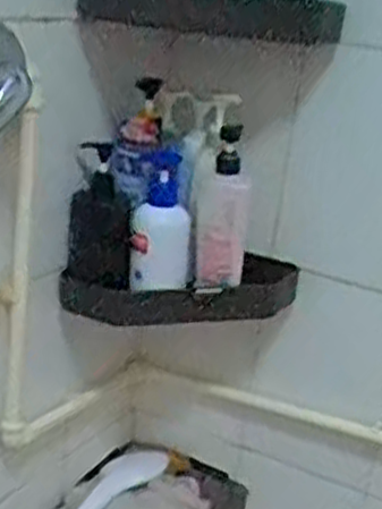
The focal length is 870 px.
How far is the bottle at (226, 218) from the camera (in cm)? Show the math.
Edge pixels: (230, 124), (213, 291)
True size ≈ 20.3 cm
Apparent size = √((230 − 213)² + (291 − 124)²) = 168 px
Depth = focal length × true size / apparent size = 870 × 20.3 / 168 = 105.1 cm
